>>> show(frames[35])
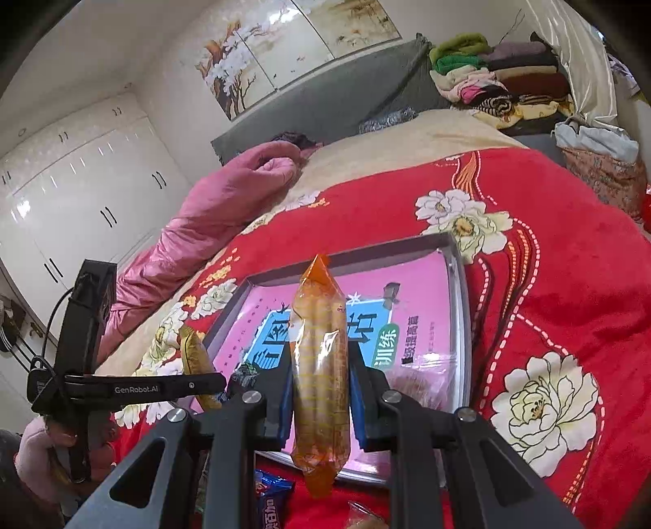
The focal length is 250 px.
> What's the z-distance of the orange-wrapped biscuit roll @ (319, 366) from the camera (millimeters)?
95
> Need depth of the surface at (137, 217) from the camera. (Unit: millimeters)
1979
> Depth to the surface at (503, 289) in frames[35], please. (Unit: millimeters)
172
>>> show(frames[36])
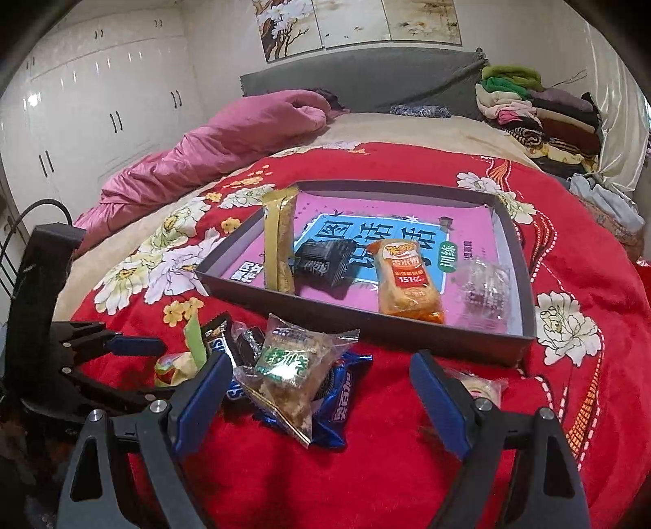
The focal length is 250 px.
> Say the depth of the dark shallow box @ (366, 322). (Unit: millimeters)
164
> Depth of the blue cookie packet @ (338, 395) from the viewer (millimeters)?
142
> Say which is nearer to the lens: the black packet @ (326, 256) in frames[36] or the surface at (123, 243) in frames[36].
black packet @ (326, 256) in frames[36]
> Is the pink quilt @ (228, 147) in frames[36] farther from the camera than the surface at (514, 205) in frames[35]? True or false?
true
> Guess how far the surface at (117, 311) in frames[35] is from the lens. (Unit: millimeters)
659
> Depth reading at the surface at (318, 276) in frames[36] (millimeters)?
213
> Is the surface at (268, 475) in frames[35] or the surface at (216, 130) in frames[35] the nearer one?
surface at (268, 475) in frames[35]
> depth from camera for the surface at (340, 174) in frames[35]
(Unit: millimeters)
755
